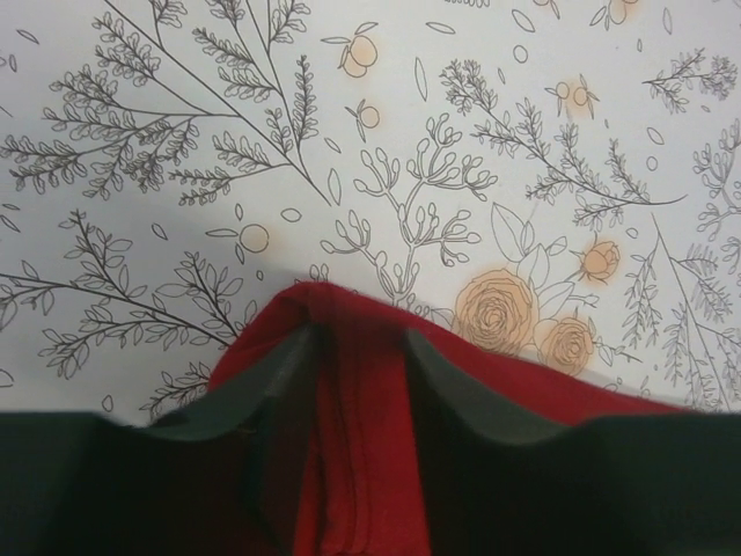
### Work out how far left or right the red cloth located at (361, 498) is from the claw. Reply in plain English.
Compared with the fingertips, the red cloth located at (361, 498) sits off to the side by 2 mm right.

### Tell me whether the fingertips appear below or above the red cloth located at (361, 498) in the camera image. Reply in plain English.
In the camera image, the fingertips are above the red cloth located at (361, 498).

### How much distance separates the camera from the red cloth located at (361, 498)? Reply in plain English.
The red cloth located at (361, 498) has a depth from the camera of 159 mm.

